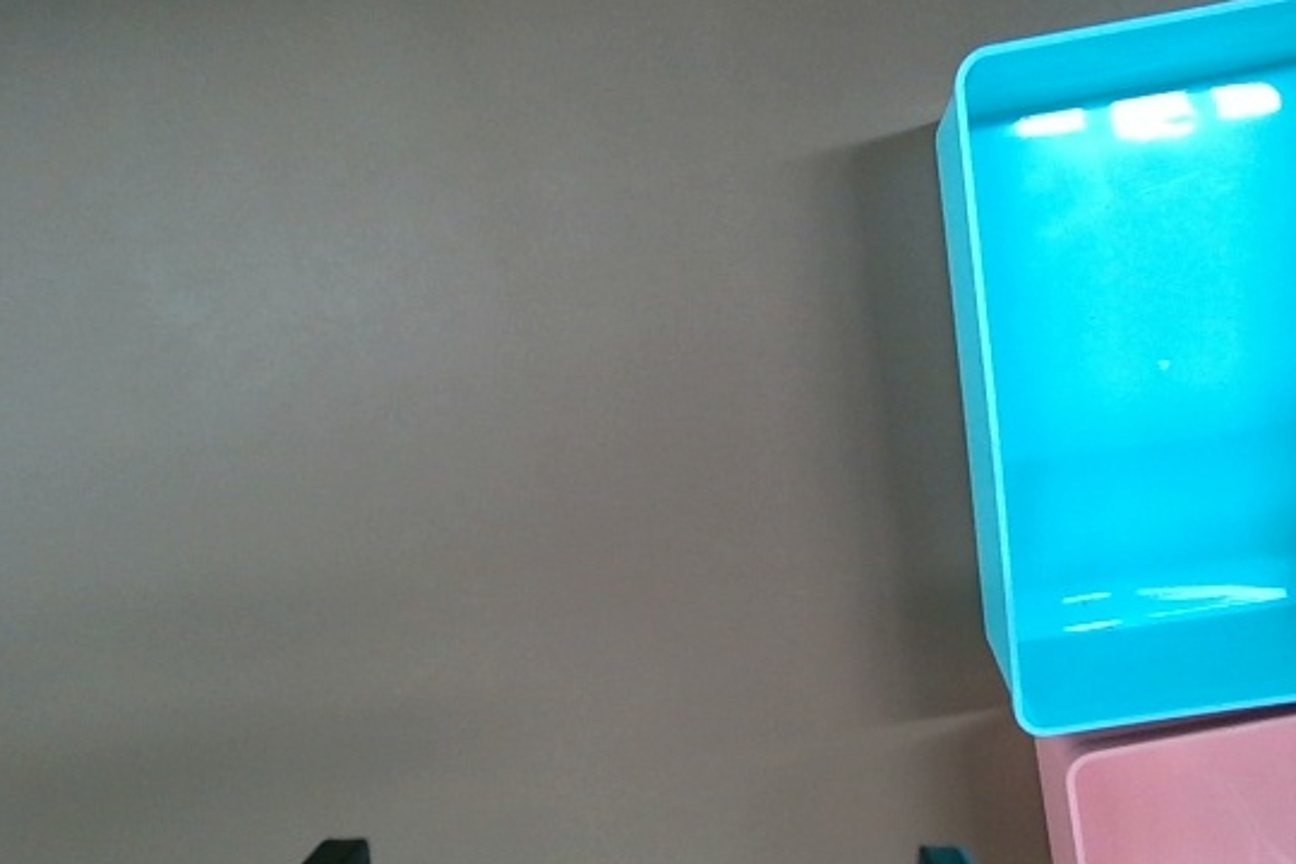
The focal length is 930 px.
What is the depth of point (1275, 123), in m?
0.483
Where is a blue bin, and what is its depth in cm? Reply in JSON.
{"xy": [1213, 207], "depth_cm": 49.5}
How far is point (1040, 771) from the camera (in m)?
0.574
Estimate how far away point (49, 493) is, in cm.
55.4
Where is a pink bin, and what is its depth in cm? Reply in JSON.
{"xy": [1280, 862], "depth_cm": 58.1}
